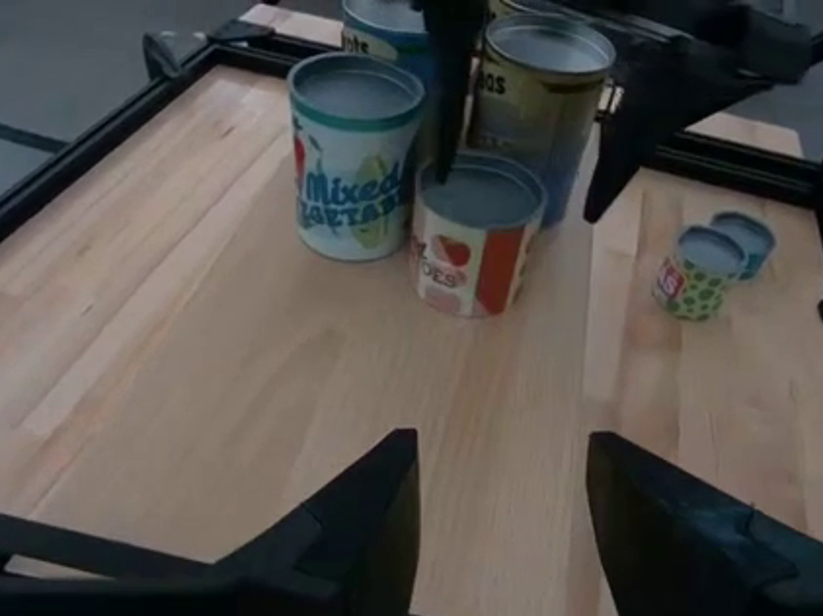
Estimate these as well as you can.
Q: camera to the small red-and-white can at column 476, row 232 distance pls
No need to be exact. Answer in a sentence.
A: The small red-and-white can at column 476, row 232 lies at roughly 291 mm from the camera.
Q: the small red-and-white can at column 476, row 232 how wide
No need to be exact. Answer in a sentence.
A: The real width of the small red-and-white can at column 476, row 232 is roughly 56 mm.
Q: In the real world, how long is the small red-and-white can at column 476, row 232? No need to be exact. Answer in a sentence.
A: Along its longest axis, the small red-and-white can at column 476, row 232 measures 83 mm.
